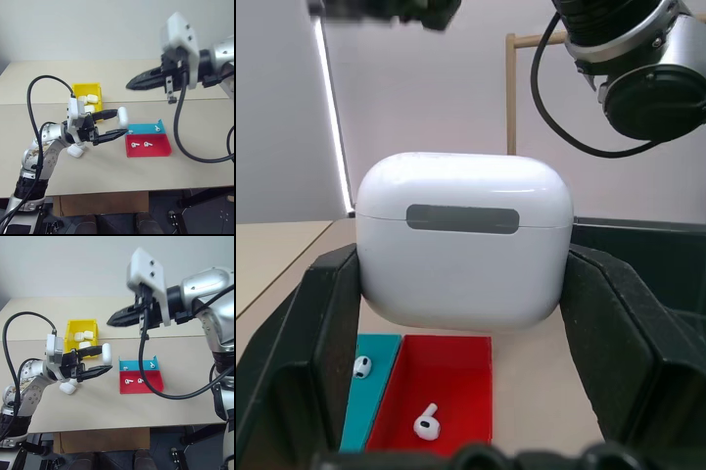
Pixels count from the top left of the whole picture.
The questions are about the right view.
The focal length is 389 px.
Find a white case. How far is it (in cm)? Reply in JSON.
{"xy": [461, 240], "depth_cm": 8.7}
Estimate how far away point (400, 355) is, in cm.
31.0
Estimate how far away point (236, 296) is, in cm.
51.0
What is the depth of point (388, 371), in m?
0.32
